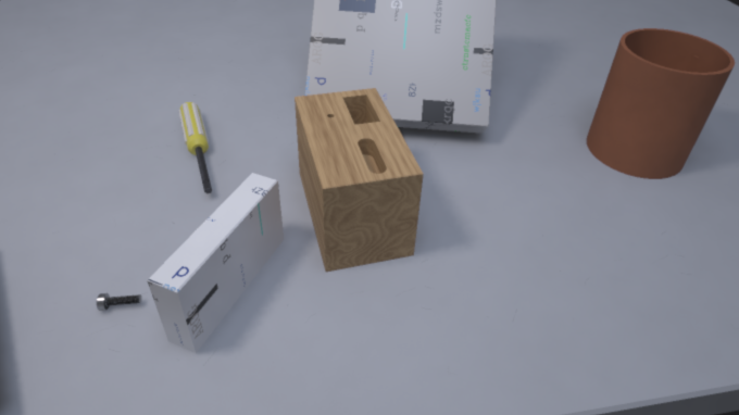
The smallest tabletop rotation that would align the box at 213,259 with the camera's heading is 21 deg.
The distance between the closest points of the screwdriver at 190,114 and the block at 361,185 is 6.4 cm.
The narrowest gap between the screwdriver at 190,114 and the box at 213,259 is 5.0 cm.
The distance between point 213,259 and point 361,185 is 8.7 cm.
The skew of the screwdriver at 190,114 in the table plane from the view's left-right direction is 68 deg.
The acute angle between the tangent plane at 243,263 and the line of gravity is 0 deg.
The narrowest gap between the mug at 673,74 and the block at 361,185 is 18.1 cm.
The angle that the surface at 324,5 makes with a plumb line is 44 deg.
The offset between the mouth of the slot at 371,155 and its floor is 1.3 cm.
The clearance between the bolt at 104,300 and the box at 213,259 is 2.9 cm.
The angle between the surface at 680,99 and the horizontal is 90 deg.
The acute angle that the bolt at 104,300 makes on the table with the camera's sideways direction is 7 deg.
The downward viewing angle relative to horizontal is 43 deg.
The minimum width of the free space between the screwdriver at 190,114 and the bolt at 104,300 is 8.8 cm.
